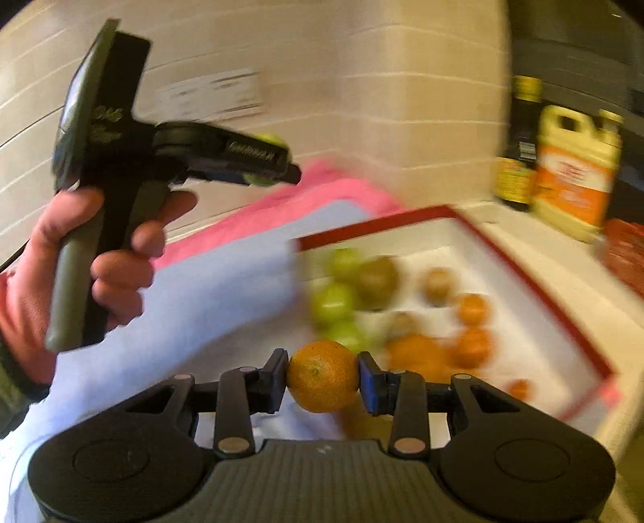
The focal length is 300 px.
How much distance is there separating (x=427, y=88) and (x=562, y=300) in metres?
0.362

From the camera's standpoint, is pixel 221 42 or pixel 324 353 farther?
pixel 221 42

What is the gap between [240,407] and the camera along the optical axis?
71 mm

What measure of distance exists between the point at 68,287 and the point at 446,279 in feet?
1.038

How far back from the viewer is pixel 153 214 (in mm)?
142

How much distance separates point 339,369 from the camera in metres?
0.117

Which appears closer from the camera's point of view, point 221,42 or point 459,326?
point 459,326

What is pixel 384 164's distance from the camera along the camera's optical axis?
0.448m

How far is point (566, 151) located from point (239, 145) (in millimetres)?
517

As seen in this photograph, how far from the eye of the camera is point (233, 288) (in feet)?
1.251

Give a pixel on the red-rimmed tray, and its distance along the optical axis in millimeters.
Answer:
[525,279], 251 millimeters

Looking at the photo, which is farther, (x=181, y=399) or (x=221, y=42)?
(x=221, y=42)

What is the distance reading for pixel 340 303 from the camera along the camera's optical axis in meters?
0.275

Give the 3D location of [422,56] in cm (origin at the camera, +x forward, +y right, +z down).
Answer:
(32.4, 14.0, -32.6)

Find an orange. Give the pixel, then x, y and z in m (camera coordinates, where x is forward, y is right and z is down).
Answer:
[323,376], at (0.115, -0.001, 0.037)

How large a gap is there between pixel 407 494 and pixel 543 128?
0.580 meters

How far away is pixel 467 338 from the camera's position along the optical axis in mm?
233

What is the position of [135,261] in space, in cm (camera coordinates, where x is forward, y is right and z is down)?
(13.5, -9.9, -1.2)

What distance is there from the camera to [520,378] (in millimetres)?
215
